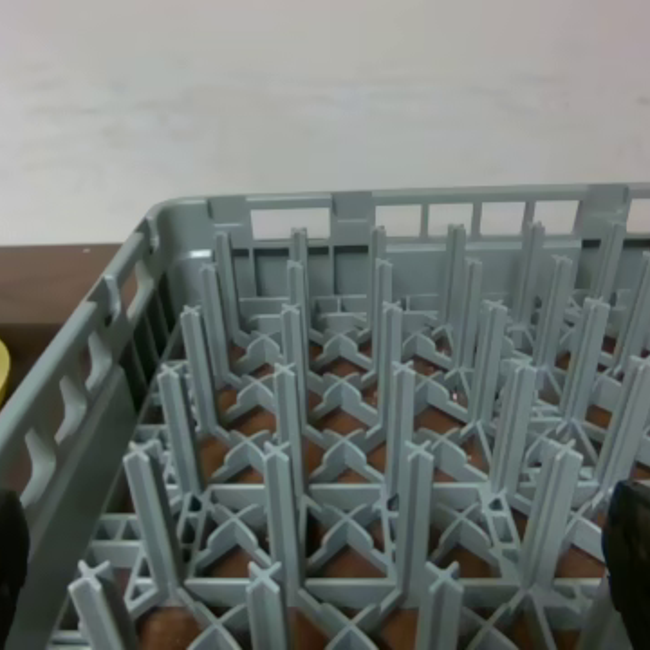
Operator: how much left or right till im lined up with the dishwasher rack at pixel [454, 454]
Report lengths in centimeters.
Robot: 8.0 cm right
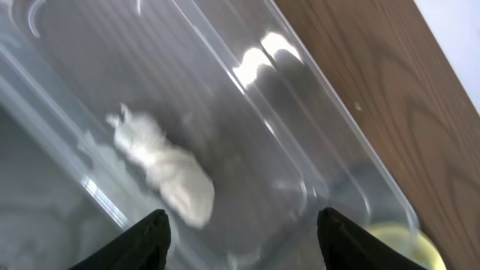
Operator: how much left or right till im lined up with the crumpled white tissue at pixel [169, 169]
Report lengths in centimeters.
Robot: 5.3 cm left
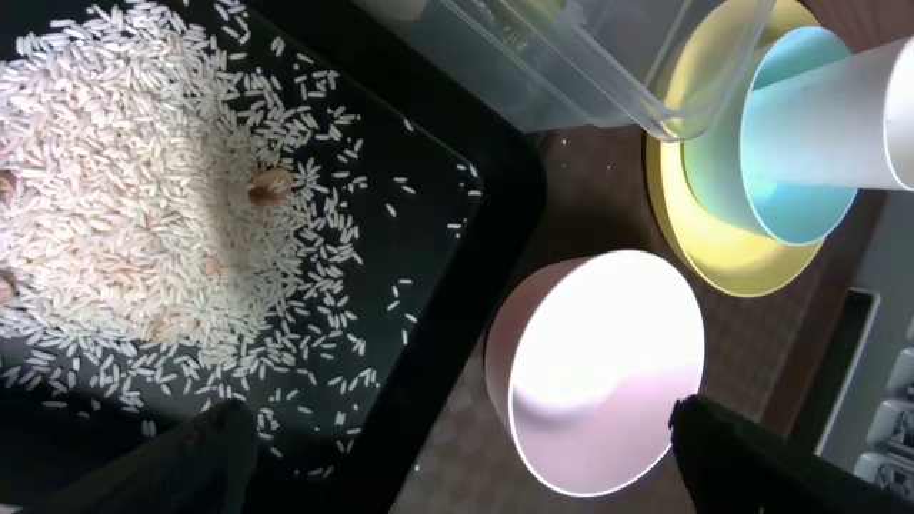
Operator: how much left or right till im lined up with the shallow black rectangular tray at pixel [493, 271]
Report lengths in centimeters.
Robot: 1.5 cm right
